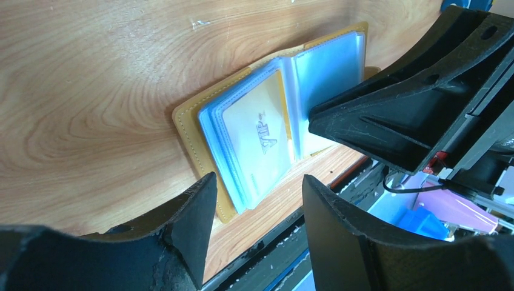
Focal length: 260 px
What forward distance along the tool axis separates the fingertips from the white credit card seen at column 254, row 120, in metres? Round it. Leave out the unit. 0.04
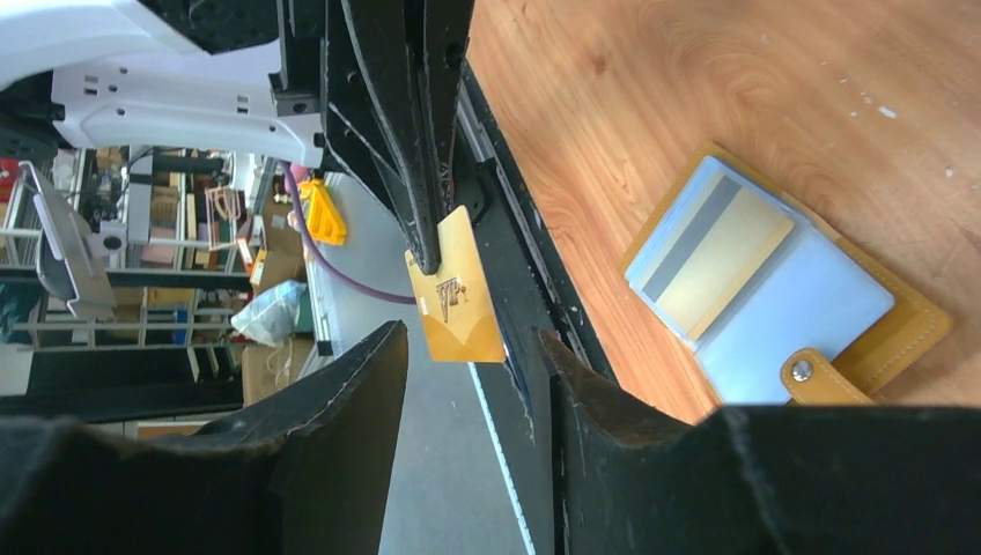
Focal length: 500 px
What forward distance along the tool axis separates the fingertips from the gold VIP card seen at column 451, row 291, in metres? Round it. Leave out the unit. 0.03
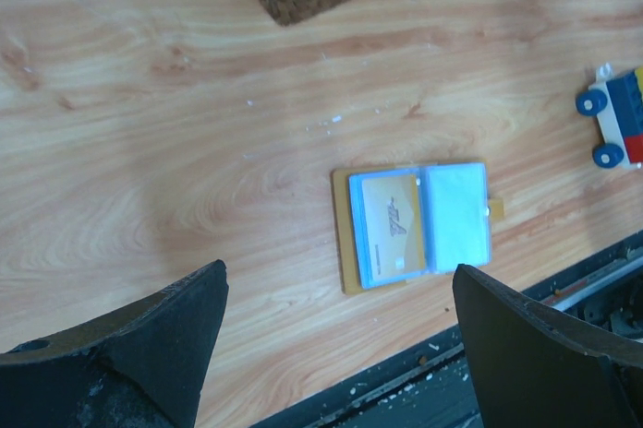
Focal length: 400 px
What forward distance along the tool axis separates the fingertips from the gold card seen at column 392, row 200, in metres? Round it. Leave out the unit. 0.15
